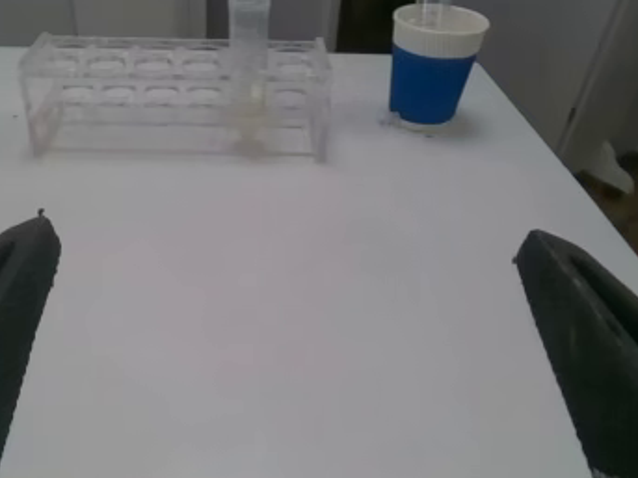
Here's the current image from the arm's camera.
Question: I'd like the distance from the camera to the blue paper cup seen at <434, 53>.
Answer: 487 millimetres

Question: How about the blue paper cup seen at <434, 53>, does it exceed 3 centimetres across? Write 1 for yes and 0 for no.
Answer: 1

